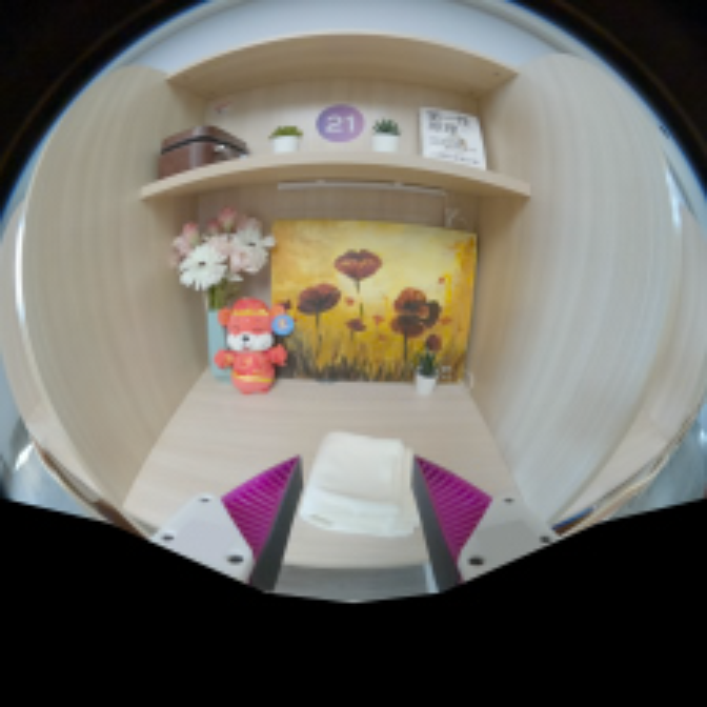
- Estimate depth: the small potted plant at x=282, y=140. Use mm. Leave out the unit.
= 386
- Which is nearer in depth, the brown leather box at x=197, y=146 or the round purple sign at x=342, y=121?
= brown leather box
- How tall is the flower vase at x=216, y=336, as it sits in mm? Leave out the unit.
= 195
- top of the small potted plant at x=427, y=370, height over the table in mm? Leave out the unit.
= 116
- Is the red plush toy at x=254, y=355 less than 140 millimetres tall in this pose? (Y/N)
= N
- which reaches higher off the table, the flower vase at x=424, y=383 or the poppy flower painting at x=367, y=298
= poppy flower painting
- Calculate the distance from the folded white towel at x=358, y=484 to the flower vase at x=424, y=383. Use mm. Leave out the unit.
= 325
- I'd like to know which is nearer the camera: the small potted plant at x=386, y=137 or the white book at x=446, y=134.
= small potted plant
